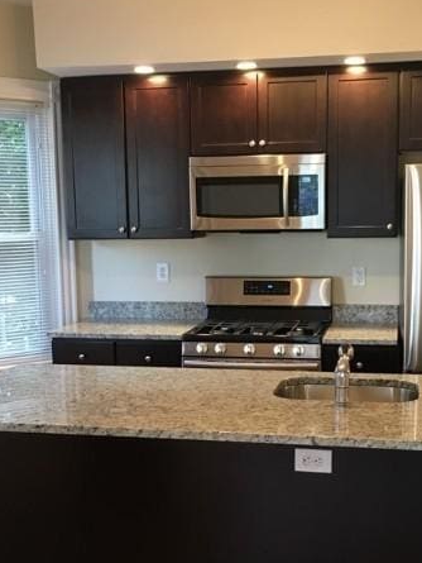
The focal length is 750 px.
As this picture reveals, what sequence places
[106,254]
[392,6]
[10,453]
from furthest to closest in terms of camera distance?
[106,254] → [392,6] → [10,453]

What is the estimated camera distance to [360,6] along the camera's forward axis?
387 centimetres

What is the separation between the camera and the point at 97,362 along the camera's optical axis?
4.29 m

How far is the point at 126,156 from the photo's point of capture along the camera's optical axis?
4.44 m

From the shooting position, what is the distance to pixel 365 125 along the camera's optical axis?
4119 millimetres

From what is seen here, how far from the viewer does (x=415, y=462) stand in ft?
7.59

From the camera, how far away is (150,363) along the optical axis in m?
4.22

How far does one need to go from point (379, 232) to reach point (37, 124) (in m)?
2.16

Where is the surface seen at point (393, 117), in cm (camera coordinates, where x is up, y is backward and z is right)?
(89, -409, 99)

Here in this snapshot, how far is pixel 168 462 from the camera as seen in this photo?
2517mm

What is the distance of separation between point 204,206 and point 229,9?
105 centimetres

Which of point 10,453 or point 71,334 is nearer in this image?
point 10,453

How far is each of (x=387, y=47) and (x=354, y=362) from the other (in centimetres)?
163

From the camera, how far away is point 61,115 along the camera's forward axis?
4649 millimetres

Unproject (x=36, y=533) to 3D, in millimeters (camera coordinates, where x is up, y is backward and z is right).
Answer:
(-899, -2649, -626)

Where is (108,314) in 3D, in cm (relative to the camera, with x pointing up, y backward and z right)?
(-22, -489, -67)

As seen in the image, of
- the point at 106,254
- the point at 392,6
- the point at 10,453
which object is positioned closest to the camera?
the point at 10,453

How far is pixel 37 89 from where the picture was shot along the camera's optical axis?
460 cm

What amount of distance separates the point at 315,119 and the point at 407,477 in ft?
7.83

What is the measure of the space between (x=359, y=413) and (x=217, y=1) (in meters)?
2.53

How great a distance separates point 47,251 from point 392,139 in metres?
2.19

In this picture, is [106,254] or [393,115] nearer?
[393,115]

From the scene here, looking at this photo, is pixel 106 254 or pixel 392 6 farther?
pixel 106 254
